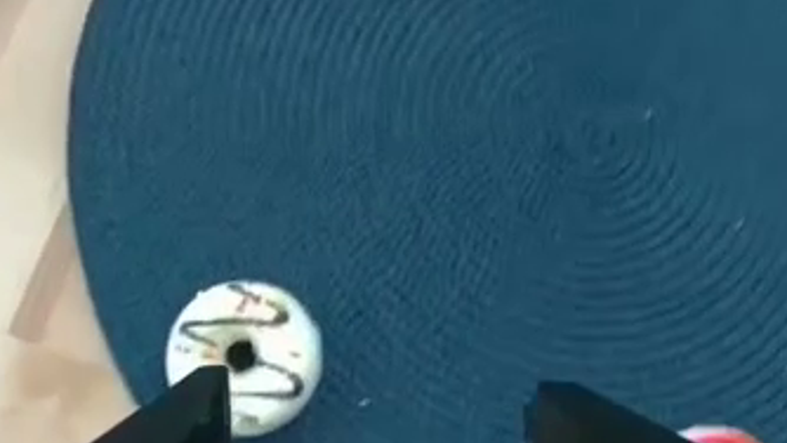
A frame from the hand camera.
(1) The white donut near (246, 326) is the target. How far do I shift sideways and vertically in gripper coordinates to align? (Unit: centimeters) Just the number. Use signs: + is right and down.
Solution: (-3.3, 4.4)
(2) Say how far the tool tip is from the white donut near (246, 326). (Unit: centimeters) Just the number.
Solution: 13.7
